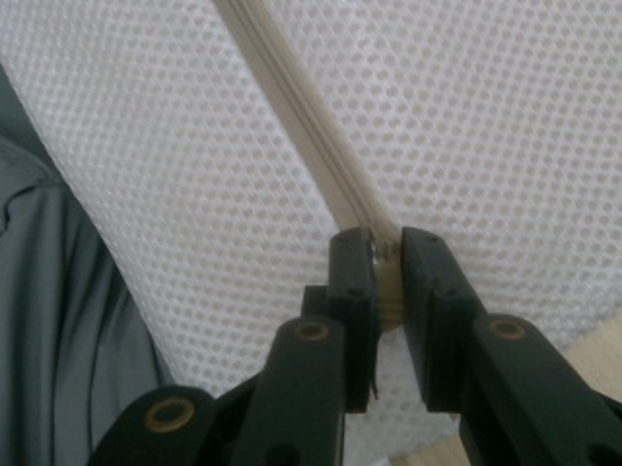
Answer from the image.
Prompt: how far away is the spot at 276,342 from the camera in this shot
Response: 6.8 centimetres

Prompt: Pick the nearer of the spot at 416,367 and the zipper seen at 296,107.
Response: The spot at 416,367

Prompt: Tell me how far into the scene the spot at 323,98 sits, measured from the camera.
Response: 12.1 centimetres

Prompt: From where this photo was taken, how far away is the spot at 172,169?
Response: 12.9 centimetres

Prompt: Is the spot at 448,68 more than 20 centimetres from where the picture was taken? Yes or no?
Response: No

